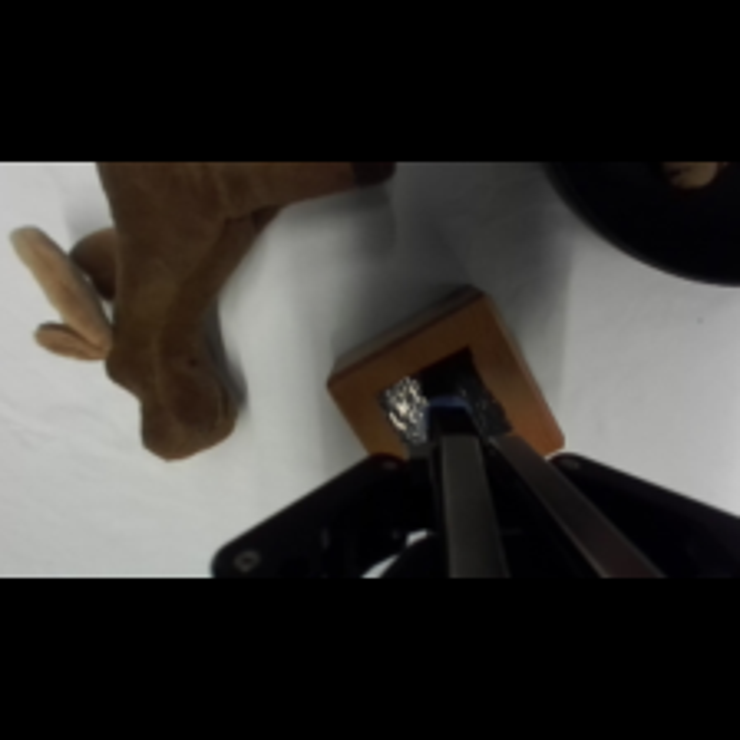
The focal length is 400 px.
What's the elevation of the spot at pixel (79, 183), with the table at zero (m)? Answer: It's 0.000 m up.
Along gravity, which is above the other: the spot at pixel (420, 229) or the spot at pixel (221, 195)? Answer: It's the spot at pixel (221, 195).
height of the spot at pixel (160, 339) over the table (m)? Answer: Its height is 0.045 m.
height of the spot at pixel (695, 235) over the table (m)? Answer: Its height is 0.023 m.
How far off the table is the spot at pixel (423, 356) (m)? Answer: Its height is 0.038 m.
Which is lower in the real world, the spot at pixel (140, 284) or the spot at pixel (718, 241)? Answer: The spot at pixel (718, 241) is lower.
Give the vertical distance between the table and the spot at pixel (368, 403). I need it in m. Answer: Its height is 0.037 m.
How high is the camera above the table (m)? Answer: The camera is at 0.223 m.
